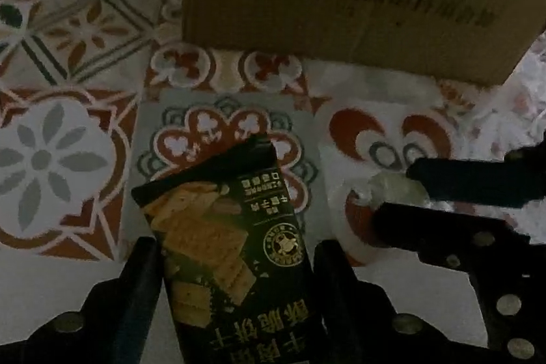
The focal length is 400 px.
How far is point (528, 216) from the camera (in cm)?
18.2
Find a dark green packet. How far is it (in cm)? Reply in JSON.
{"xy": [240, 281], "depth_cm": 11.3}
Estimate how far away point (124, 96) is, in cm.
20.5
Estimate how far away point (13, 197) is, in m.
0.16
